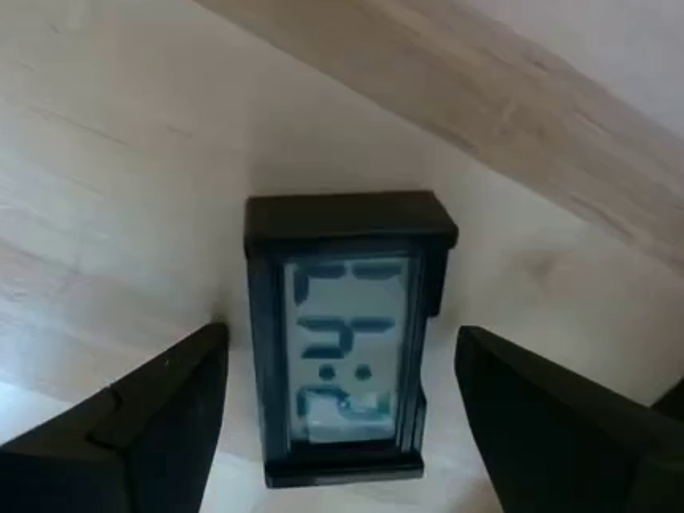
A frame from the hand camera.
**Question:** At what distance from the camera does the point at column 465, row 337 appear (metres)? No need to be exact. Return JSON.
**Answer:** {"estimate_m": 0.11}

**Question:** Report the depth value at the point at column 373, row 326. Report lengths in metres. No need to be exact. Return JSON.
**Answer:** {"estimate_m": 0.10}

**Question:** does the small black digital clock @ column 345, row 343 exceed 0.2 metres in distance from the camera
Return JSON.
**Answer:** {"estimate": false}

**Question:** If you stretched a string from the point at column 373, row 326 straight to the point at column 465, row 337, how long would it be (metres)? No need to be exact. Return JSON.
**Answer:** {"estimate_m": 0.02}

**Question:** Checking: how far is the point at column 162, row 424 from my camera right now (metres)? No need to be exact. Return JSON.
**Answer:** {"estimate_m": 0.07}

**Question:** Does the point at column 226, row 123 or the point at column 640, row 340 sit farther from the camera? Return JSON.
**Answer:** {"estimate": "point at column 640, row 340"}

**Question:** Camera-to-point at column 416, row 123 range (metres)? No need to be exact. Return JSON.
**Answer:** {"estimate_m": 0.09}

